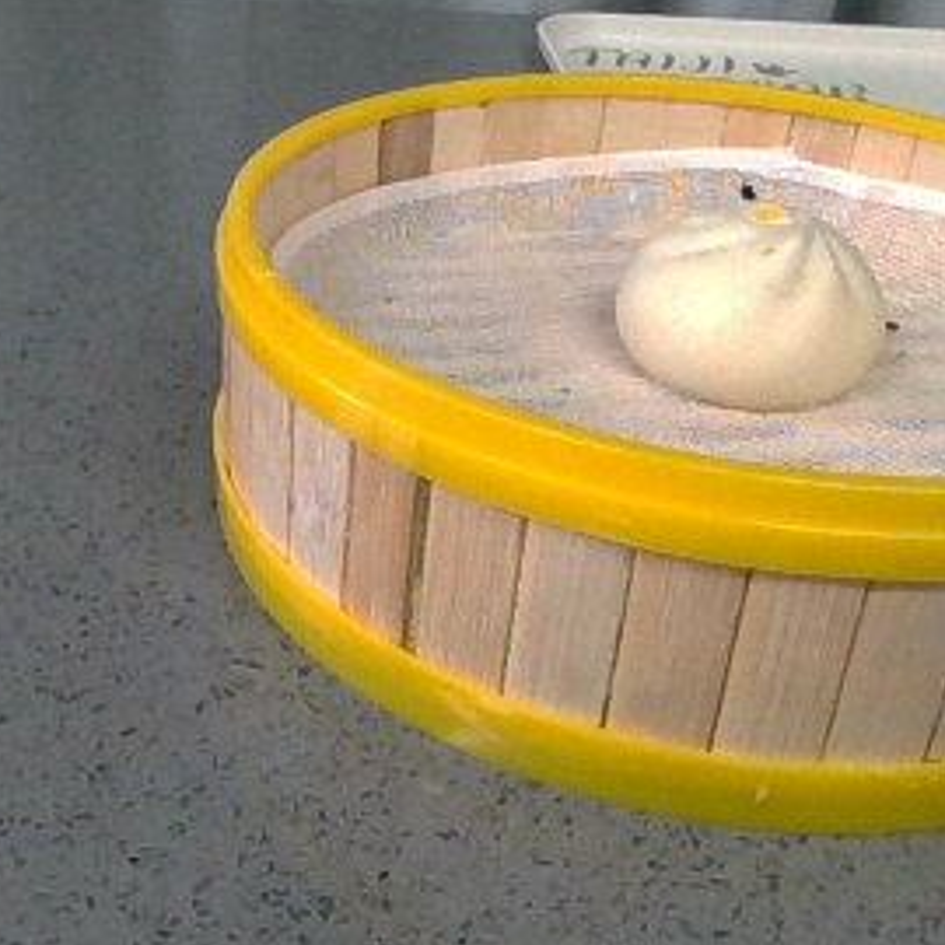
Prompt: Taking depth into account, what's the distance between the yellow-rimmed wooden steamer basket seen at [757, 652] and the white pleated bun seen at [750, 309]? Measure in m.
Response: 0.099 metres

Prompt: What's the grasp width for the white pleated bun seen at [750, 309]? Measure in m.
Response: 0.055 metres

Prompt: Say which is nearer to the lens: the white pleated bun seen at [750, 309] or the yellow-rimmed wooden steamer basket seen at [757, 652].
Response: The yellow-rimmed wooden steamer basket

